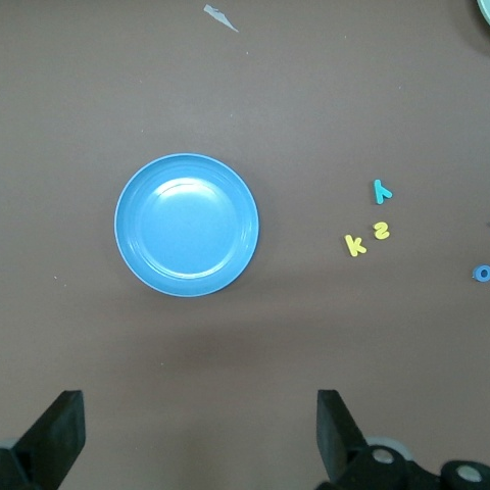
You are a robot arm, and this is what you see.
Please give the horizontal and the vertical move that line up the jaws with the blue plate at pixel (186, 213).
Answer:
1.9 inches left and 3.0 inches up to line up with the blue plate at pixel (186, 213).
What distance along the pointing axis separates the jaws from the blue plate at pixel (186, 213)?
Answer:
The blue plate at pixel (186, 213): 15.9 inches.
